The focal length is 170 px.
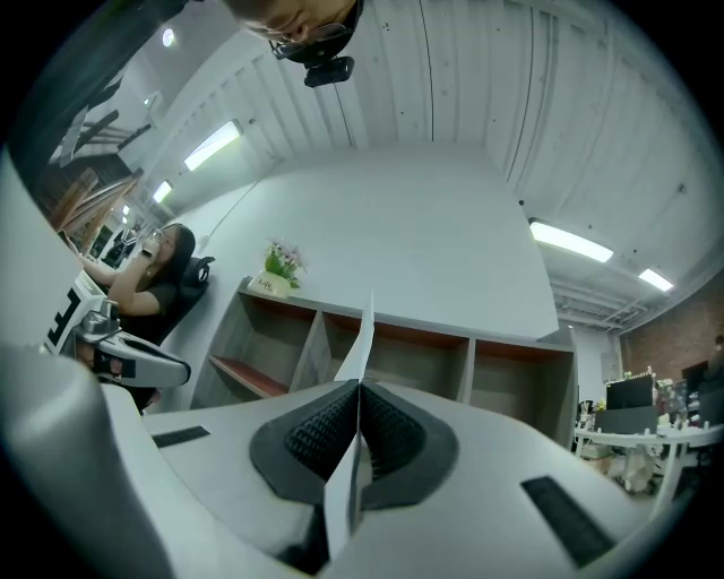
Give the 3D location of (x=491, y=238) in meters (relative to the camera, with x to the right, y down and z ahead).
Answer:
(0.493, -0.204, 0.544)

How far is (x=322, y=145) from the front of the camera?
4.586ft

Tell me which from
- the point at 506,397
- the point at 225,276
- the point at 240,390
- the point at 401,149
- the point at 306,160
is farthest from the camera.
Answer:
the point at 306,160

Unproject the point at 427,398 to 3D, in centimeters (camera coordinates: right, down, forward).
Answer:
(3.5, 5.8, 8.1)

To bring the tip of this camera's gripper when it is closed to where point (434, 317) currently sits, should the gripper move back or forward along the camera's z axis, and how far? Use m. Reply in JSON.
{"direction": "forward", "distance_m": 0.339}

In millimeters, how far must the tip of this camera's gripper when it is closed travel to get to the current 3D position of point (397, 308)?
389

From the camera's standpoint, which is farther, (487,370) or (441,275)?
(441,275)

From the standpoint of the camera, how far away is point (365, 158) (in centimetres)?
108.4

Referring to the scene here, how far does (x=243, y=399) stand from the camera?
0.413m

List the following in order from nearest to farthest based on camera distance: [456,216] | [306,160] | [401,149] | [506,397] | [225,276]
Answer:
[506,397] < [456,216] < [225,276] < [401,149] < [306,160]

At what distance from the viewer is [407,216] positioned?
67.0cm

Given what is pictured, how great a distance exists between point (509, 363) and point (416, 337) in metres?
0.270

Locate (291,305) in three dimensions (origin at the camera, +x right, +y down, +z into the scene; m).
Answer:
(-0.175, 0.036, 0.402)

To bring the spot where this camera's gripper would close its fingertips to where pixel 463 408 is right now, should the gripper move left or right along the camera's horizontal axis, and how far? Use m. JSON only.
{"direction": "right", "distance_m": 0.053}

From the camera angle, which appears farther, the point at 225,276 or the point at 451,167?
the point at 451,167

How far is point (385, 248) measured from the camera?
1.978 ft

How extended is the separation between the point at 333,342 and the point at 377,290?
0.204m

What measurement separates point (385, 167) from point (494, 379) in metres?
1.197

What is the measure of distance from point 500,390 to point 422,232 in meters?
0.565

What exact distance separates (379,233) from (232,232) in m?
0.993

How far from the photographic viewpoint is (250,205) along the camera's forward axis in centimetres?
109.3

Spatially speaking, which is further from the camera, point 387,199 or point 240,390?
point 387,199

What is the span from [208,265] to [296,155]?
5.045 feet

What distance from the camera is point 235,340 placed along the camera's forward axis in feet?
1.504

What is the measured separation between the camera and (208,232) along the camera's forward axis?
1.074 m

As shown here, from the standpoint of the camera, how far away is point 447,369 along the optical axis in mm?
373

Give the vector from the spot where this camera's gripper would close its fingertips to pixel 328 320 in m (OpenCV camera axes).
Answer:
(-0.072, 0.015, 0.285)
